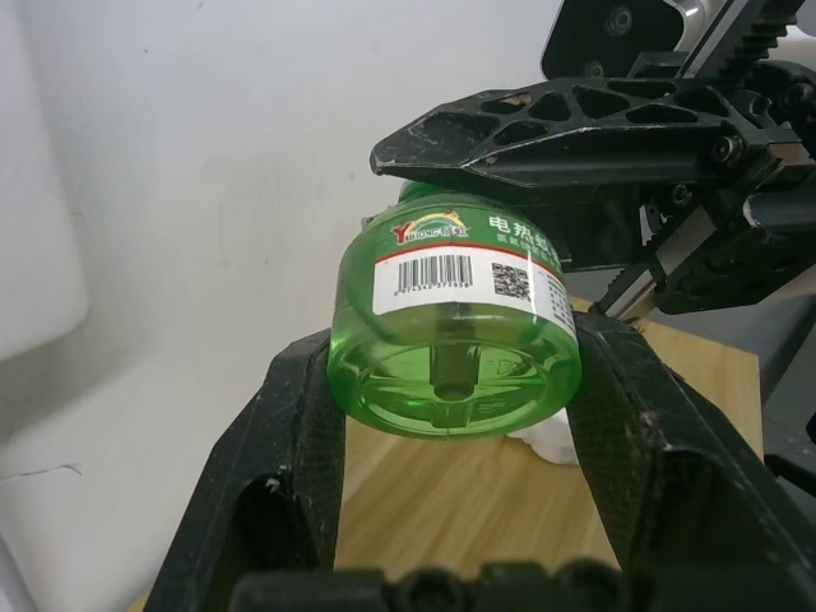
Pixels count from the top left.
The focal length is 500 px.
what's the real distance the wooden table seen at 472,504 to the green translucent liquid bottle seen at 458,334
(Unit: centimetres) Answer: ~29.4 centimetres
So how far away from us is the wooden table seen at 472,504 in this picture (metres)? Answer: ~0.336 metres
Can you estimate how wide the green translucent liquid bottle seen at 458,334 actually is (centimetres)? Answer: ~4.0 centimetres
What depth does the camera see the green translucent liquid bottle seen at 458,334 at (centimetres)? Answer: ~7.5 centimetres
